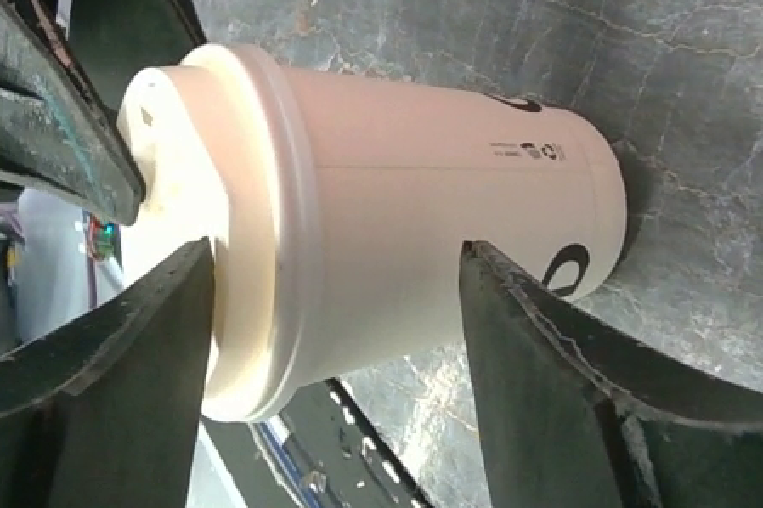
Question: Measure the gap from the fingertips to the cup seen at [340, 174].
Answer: 16mm.

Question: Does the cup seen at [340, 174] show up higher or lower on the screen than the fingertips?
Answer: Higher.

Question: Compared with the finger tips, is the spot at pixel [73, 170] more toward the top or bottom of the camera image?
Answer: Top.

